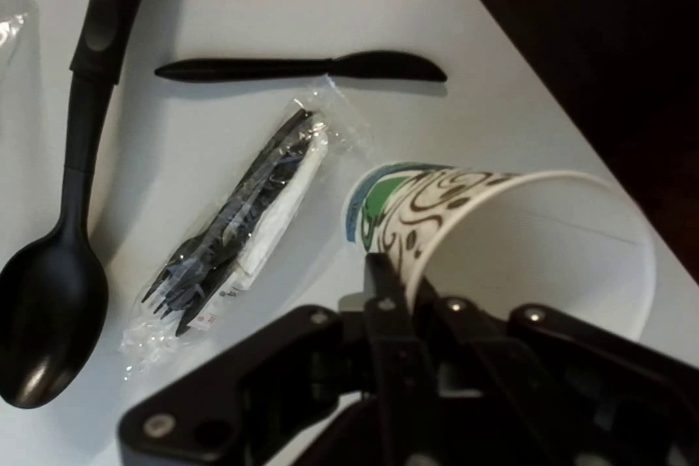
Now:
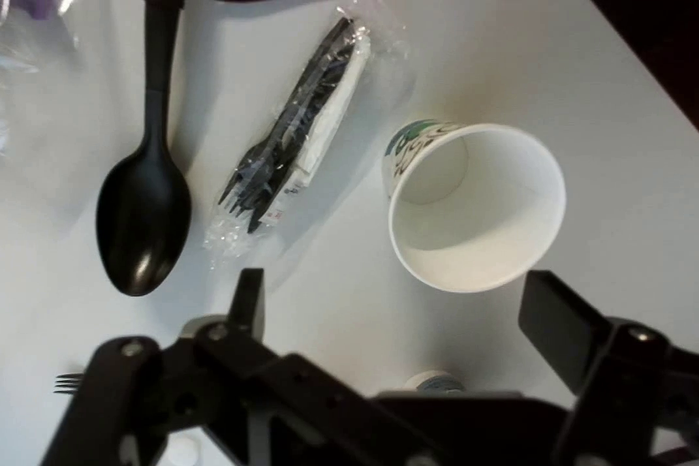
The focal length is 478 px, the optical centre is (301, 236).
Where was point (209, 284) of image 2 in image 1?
[125, 392]
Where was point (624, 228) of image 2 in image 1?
hidden
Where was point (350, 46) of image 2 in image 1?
[305, 141]
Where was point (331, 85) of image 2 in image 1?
[281, 182]
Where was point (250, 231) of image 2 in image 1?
[178, 336]
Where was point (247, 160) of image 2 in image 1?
[178, 256]
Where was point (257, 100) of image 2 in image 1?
[198, 188]
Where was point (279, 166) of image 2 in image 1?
[215, 266]
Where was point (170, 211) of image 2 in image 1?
[80, 308]
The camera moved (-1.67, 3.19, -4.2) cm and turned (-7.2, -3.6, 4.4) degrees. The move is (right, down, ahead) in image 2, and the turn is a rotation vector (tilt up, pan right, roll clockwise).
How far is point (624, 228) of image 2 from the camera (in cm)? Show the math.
Match in image 1: hidden, so can't triangulate
Depth ≈ 36.0 cm
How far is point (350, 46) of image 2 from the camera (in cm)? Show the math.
Match in image 1: (305, 141)
Lens distortion: small
Corrected for the turn = (305, 141) rotated by (7.2, 3.6, -4.4) degrees = (326, 75)
Disparity in y = 75 − 46 = 29 px
Pixels from centre = 75 − 236 = -161 px
Depth = (focal length × move down − pixels from centre × move ahead) ÷ disparity = (478 × 3.19 − (-161) × (-4.2)) ÷ 29 = (1524.82 − 676.2) ÷ 29 = 848.62 ÷ 29 = 29.3 cm
